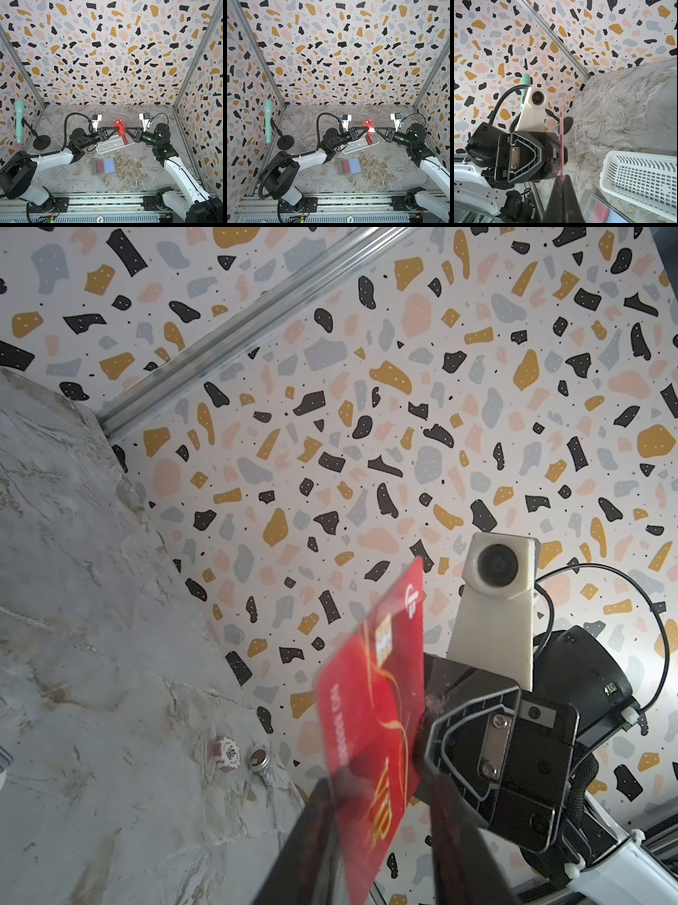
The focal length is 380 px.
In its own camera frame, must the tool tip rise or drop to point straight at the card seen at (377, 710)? The answer is up.
